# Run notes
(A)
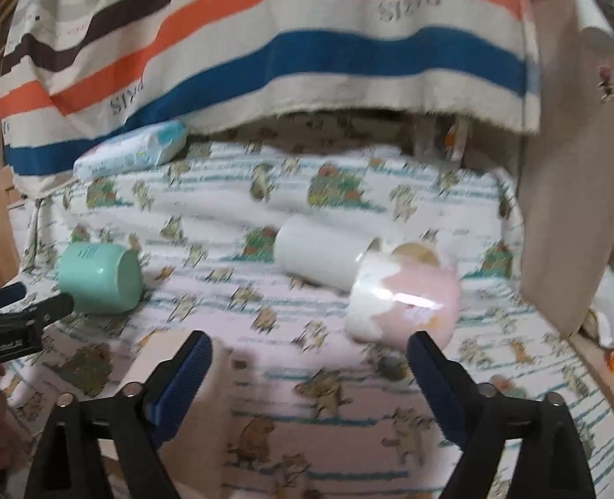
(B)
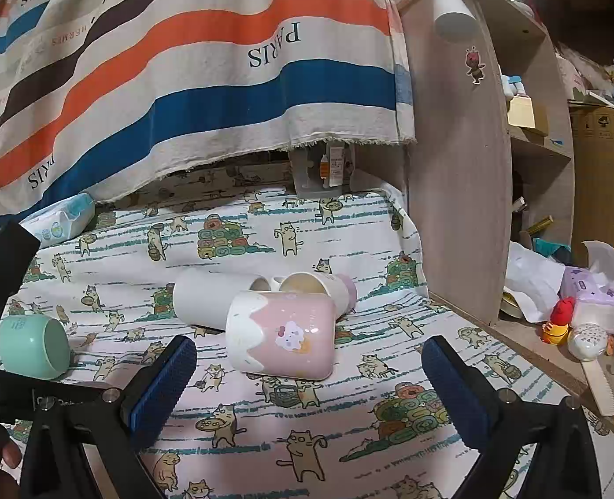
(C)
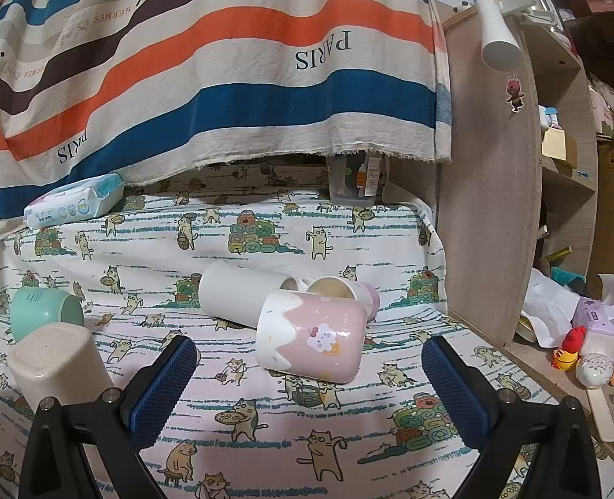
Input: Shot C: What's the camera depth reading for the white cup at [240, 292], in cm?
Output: 31.9 centimetres
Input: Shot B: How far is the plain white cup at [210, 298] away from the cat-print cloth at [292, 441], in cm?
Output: 19.6 centimetres
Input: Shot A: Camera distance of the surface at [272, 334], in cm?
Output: 26.0 centimetres
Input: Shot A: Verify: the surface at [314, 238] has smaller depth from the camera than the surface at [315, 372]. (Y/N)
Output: N
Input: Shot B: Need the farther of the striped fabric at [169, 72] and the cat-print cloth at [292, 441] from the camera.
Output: the striped fabric
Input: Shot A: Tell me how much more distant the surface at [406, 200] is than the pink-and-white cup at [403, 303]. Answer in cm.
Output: 16.4 centimetres
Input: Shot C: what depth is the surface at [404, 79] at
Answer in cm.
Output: 31.3 centimetres
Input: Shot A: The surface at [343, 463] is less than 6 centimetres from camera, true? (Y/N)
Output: N
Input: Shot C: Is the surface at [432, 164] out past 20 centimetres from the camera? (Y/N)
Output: Y
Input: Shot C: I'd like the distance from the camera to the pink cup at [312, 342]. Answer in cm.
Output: 21.7 centimetres
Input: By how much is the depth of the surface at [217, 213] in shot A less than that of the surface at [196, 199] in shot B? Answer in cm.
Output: 8.6 centimetres
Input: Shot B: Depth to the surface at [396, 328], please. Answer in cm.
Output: 31.9 centimetres
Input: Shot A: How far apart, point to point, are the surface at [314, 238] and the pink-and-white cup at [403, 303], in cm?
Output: 14.3 centimetres
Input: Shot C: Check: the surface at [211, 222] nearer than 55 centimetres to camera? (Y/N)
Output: Y
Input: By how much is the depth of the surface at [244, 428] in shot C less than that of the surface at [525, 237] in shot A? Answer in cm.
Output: 14.2 centimetres
